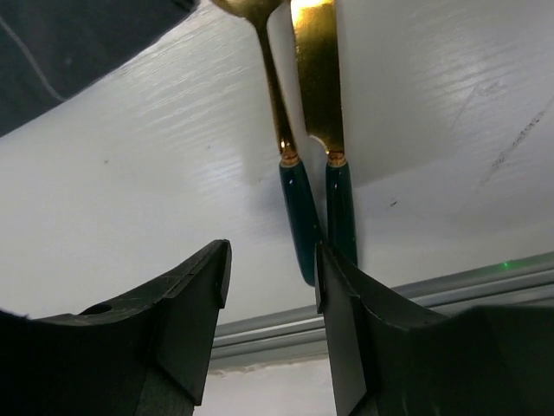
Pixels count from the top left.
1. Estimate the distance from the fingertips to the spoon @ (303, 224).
2.4 cm
